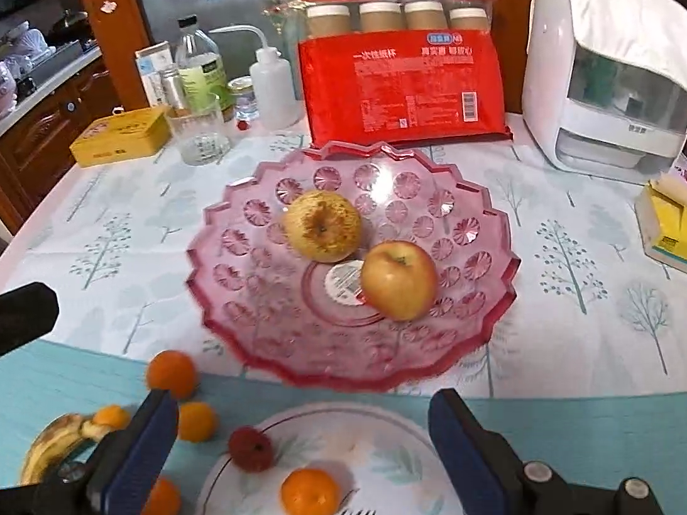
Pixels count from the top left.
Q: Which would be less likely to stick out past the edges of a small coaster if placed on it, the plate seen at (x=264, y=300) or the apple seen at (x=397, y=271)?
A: The apple.
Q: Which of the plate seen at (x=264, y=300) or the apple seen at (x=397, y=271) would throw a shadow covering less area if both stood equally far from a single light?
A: The apple.
